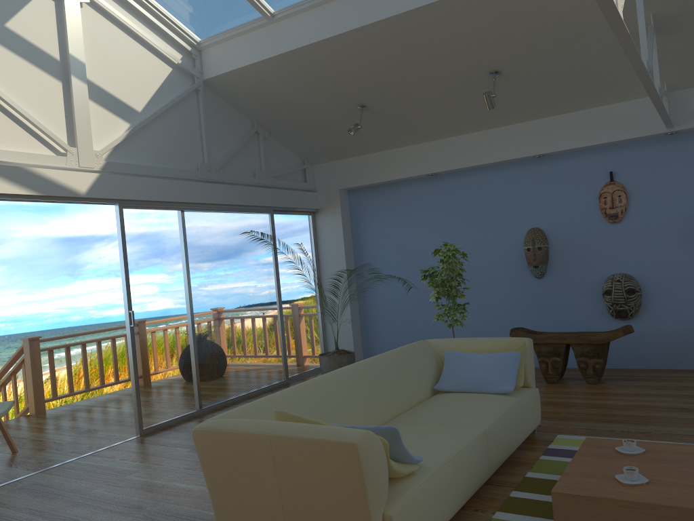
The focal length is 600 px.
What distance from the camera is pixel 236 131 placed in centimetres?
647

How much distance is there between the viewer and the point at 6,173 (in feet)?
13.9

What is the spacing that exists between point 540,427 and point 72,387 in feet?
16.8

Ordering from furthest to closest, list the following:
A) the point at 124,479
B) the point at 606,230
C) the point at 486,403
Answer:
the point at 606,230, the point at 124,479, the point at 486,403

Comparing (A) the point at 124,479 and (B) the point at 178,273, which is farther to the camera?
(B) the point at 178,273

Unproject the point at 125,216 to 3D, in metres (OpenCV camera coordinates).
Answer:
(-1.90, -0.38, 5.13)

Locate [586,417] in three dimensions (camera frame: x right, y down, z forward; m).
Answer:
(1.75, 1.15, 4.40)

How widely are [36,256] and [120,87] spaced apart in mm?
6650

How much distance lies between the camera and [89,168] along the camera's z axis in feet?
15.9

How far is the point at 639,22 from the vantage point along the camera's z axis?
3891mm

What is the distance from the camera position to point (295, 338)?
23.2ft

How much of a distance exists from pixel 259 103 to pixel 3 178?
280cm

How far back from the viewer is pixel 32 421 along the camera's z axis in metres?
6.06

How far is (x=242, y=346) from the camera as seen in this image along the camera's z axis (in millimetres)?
6232

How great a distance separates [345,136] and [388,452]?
192 inches

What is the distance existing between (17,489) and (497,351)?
3.34 metres

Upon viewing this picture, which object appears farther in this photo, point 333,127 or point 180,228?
point 333,127

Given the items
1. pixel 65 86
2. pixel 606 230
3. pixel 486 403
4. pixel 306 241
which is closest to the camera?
pixel 486 403

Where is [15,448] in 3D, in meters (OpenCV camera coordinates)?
(-2.72, 1.55, 4.94)

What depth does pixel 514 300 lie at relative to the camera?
6.47m

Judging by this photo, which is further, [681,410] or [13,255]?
[13,255]

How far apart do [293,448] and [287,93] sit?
4464 mm

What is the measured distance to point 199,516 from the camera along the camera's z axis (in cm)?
325
